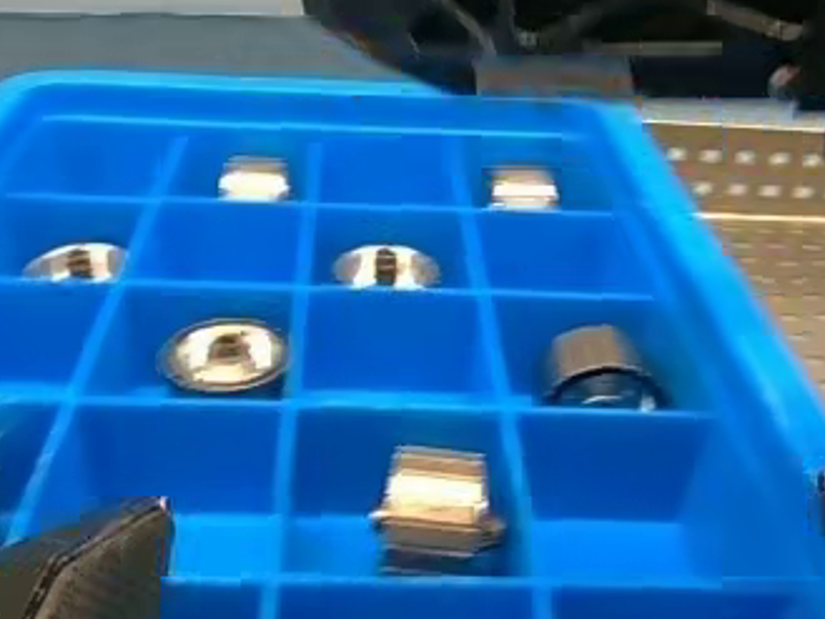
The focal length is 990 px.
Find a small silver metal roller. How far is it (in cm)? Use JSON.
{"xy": [226, 357], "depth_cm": 27.4}
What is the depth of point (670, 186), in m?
0.330
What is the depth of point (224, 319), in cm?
28.4
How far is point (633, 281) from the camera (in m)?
0.315
